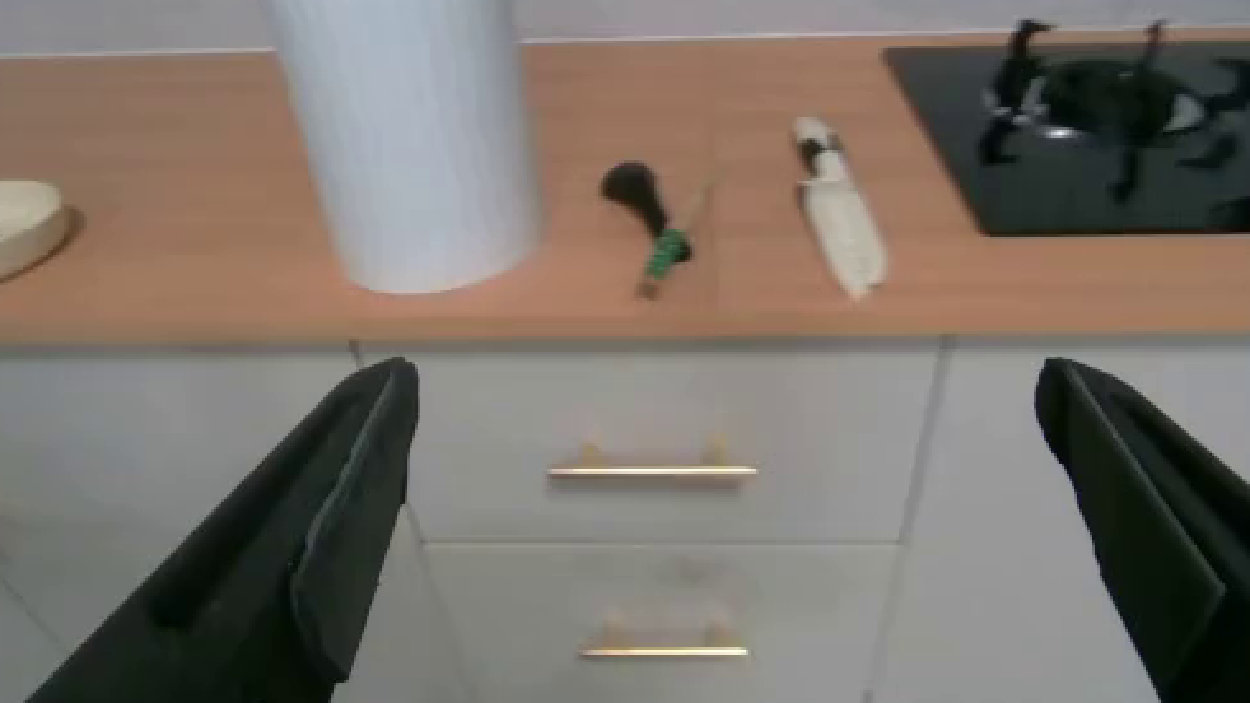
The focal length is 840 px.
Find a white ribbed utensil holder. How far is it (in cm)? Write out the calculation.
Location: (406, 113)
Endpoints: (298, 125), (525, 95)
Size in pixels = sqrt((525 - 298)**2 + (125 - 95)**2) = 229 px
Physical size ~ 12.9 cm
Depth = focal length * physical size / size in pixels = 840 * 12.9 / 229 = 47.3 cm
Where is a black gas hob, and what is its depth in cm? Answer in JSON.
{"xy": [1185, 110], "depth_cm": 67.7}
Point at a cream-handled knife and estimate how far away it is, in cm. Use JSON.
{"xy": [841, 207], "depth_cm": 56.2}
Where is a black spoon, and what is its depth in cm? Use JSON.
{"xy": [635, 194], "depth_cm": 58.4}
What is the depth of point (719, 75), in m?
0.813
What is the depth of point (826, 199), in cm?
57.2
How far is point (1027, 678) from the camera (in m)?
0.758
